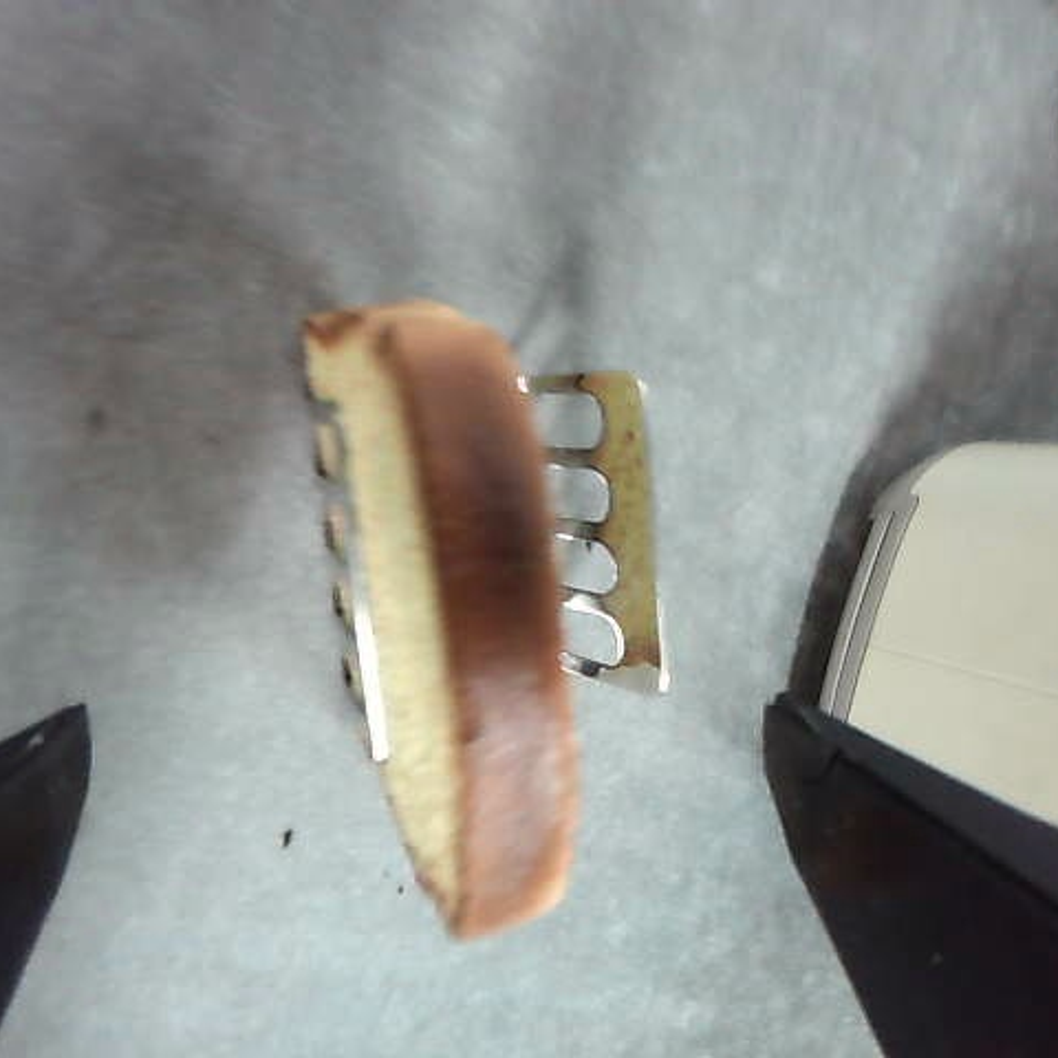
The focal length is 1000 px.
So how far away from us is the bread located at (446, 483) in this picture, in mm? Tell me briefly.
Seen from the camera, the bread located at (446, 483) lies at a depth of 137 mm.
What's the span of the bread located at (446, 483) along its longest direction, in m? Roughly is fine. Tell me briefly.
The estimate for the length of the bread located at (446, 483) is 0.10 m.
